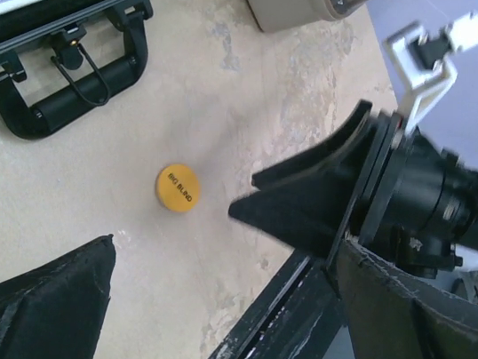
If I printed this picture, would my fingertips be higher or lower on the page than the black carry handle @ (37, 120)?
The fingertips are lower in the picture.
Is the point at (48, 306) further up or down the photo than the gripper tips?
In the photo, the point at (48, 306) appears further down.
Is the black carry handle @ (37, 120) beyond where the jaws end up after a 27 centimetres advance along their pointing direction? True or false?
false
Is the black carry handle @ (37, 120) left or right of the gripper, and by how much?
About 145 millimetres to the left.
